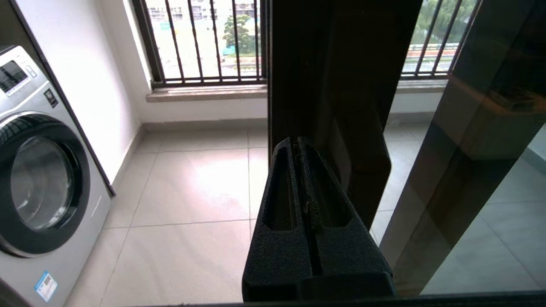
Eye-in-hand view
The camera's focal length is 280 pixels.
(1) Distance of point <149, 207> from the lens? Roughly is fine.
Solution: 1.5 m
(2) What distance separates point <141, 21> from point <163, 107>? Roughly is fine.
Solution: 0.5 m
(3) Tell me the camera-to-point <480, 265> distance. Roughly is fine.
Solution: 1.2 m
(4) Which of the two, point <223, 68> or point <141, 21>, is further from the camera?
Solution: Point <223, 68>
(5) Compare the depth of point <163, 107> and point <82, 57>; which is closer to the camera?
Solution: Point <82, 57>
